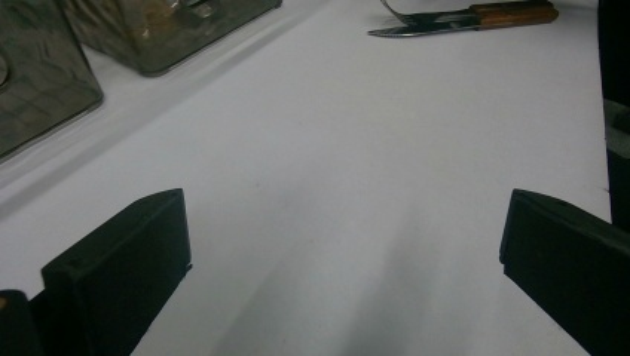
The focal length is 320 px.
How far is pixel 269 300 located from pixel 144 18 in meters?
0.167

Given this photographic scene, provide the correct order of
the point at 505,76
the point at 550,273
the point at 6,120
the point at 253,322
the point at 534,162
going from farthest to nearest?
1. the point at 505,76
2. the point at 534,162
3. the point at 6,120
4. the point at 253,322
5. the point at 550,273

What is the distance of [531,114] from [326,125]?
0.478 feet

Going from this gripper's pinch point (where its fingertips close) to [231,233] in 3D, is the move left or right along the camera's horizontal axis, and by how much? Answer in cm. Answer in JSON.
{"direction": "left", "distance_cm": 4.6}

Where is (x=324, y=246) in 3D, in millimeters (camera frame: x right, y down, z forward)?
(4, 30, 142)

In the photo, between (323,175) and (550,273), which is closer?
(550,273)

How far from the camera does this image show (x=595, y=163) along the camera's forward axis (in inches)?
7.65

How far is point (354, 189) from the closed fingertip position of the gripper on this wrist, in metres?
0.052

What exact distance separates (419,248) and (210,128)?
0.127 meters

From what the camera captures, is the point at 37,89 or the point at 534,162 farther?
the point at 534,162

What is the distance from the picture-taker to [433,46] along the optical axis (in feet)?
0.886

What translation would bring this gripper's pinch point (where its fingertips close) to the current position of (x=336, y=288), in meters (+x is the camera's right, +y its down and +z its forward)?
(-0.001, 0.037, 0.017)

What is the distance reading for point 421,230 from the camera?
0.152 m

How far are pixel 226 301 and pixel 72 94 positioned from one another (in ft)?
0.450

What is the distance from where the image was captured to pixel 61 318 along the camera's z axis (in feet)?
0.168

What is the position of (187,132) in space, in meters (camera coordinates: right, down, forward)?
(-0.070, -0.025, 0.178)

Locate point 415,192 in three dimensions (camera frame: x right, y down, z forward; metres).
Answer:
(0.052, 0.007, 0.167)

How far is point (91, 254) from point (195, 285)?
75 millimetres

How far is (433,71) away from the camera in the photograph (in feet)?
0.801

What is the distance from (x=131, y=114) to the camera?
0.597ft

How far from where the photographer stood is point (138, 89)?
7.71 inches

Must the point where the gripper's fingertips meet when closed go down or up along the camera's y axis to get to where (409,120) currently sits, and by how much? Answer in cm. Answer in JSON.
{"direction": "up", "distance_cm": 4.4}

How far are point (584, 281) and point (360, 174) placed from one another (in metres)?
0.114

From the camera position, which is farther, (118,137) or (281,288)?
(118,137)

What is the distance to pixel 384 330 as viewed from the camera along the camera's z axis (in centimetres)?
12.2

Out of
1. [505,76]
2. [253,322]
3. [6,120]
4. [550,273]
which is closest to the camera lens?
[550,273]

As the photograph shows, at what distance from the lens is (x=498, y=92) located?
23.5 centimetres
